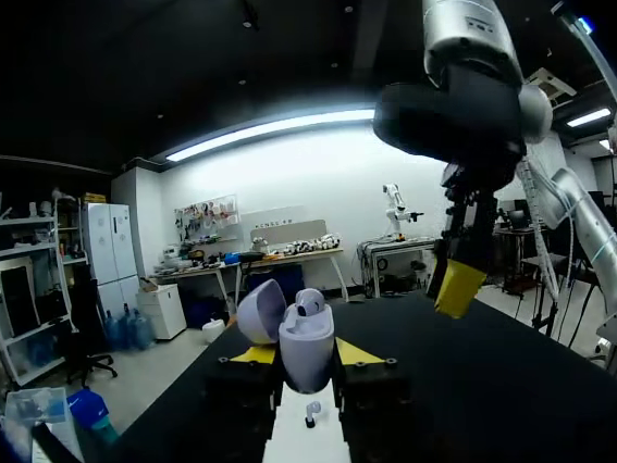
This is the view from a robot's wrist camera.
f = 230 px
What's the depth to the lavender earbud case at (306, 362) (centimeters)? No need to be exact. 9 centimeters
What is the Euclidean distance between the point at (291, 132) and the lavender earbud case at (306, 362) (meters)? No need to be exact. 3.52 meters
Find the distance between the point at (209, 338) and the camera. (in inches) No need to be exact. 82 inches
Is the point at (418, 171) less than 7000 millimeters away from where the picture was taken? Yes
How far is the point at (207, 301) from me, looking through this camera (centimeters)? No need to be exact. 264 centimeters
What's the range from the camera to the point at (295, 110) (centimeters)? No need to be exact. 282 centimeters
